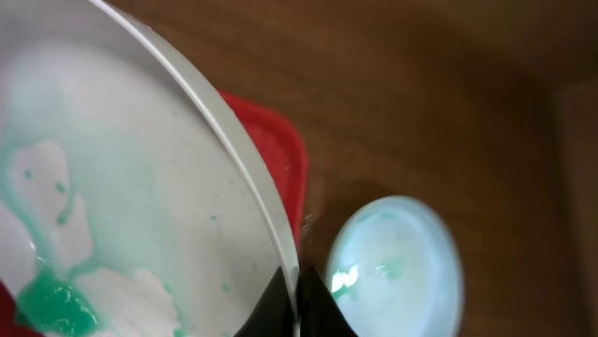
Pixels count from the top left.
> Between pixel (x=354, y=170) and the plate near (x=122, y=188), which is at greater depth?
I'd go with pixel (x=354, y=170).
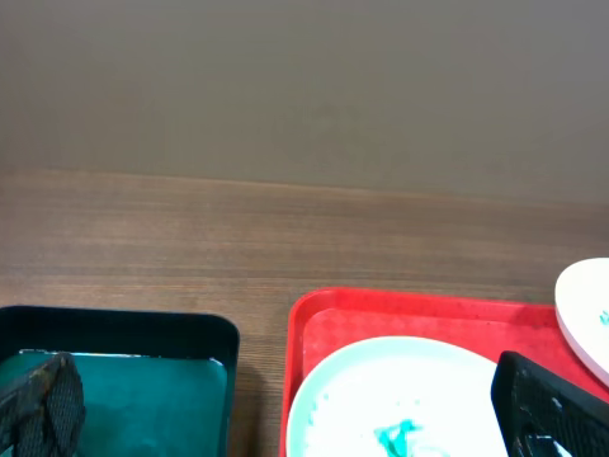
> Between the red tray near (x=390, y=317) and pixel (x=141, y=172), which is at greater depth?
I'd go with pixel (x=141, y=172).
